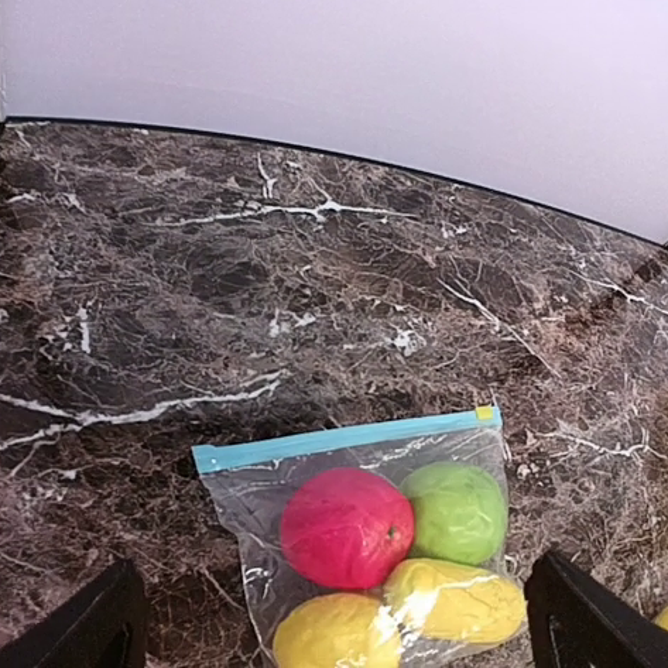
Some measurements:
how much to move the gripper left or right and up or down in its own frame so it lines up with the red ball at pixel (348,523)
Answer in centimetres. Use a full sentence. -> To line the gripper up with the red ball at pixel (348,523) in its own frame, it should move 0.7 centimetres right and 10.6 centimetres down.
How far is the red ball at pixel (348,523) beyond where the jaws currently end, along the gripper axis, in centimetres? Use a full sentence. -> Along the gripper's pointing direction, the red ball at pixel (348,523) lies ahead of the fingertips by 12.0 centimetres.
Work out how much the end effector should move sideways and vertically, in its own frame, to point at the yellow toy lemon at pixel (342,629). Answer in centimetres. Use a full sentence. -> In the tool frame, pointing the fingers straight at the yellow toy lemon at pixel (342,629) calls for a shift of 0.5 centimetres right and 14.5 centimetres down.
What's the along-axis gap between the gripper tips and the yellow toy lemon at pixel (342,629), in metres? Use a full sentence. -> The approach-axis offset between the TCP and the yellow toy lemon at pixel (342,629) is 0.076 metres.
